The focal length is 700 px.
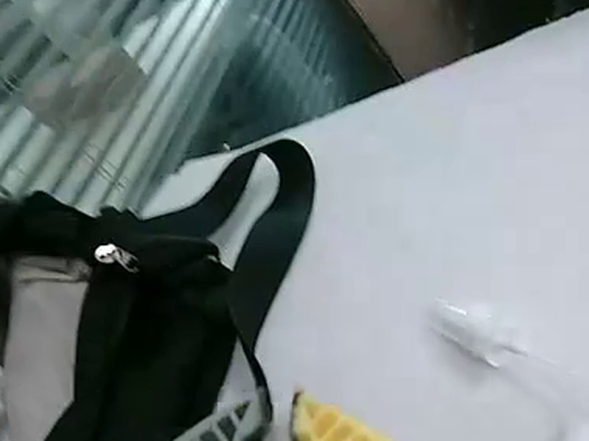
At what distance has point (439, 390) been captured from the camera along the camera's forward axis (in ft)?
1.167

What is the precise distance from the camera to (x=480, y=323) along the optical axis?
371 mm

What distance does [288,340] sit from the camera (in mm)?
447

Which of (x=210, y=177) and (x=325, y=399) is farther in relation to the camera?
(x=210, y=177)

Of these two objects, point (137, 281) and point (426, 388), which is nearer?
point (426, 388)

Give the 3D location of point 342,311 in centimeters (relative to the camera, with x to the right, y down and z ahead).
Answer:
(3.0, 5.7, 43.8)

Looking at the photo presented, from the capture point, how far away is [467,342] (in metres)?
0.367

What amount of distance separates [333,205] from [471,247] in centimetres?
13.6

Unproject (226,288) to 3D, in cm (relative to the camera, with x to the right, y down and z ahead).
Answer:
(-4.8, 4.7, 49.0)

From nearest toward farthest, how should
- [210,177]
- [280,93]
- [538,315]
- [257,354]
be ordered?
[538,315] → [257,354] → [210,177] → [280,93]

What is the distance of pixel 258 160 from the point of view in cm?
62.9

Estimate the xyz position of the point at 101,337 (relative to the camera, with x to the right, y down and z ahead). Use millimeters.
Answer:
(-120, 73, 435)

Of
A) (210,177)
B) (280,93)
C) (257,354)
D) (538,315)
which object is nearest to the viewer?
(538,315)

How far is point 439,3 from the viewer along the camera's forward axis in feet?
4.352

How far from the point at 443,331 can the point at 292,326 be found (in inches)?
4.38

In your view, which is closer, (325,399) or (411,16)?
(325,399)

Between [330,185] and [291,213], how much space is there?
3.8cm

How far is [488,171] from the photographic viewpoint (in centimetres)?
45.2

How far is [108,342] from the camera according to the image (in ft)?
1.417

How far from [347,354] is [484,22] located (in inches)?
47.83

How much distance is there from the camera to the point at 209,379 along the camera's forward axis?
439mm

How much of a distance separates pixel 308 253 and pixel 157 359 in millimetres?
131

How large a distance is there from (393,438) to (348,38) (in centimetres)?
94.0
